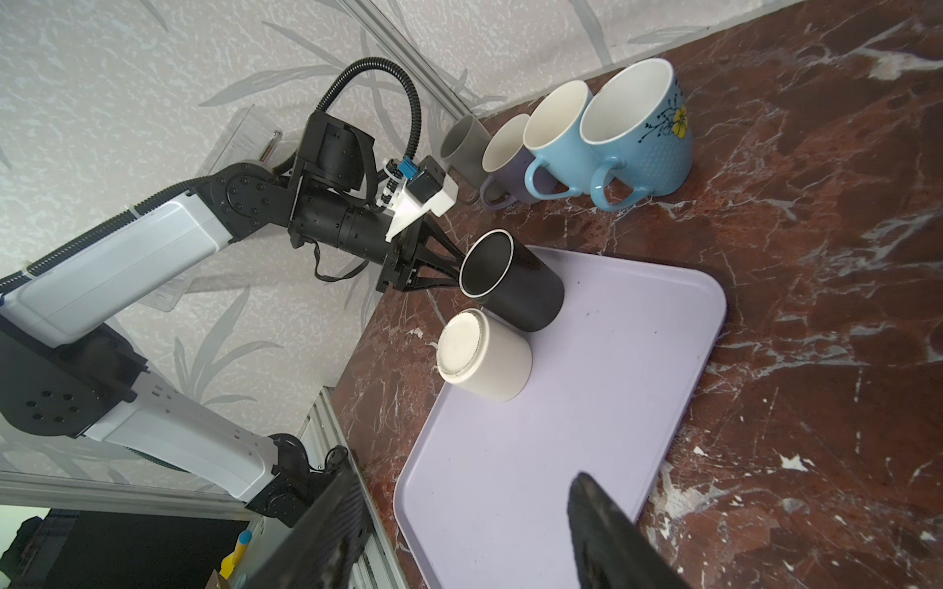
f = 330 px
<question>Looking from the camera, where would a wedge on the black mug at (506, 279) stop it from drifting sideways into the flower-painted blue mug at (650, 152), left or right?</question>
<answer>right</answer>
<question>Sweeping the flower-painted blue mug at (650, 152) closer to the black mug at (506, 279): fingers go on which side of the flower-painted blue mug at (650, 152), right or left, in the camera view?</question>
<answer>right</answer>
